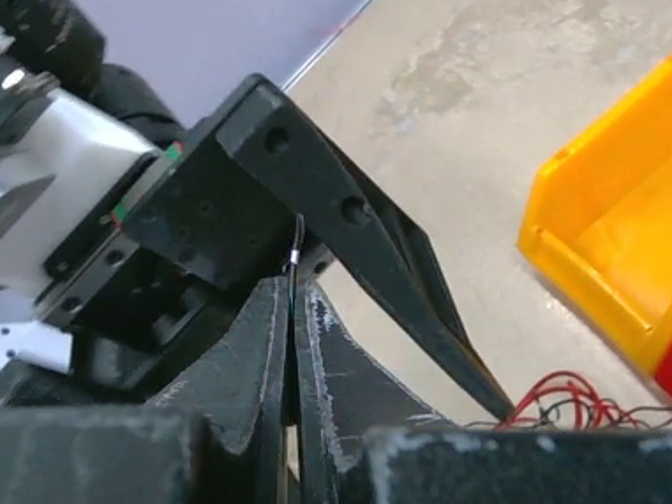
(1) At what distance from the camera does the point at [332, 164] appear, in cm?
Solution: Roughly 19.6 cm.
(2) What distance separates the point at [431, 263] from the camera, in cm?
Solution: It's about 25.3 cm away.
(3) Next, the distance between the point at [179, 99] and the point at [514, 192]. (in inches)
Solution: Around 14.8 in.
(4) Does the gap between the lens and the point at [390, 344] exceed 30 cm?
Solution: yes
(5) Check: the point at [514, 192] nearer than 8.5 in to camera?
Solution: no
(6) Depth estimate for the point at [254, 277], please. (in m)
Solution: 0.231 m.
